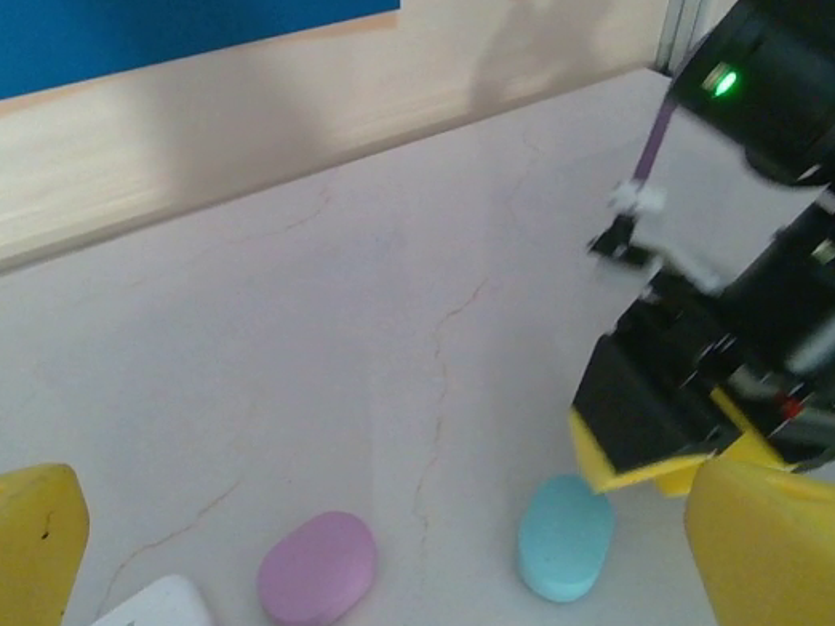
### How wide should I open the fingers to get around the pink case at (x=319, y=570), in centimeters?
5.9

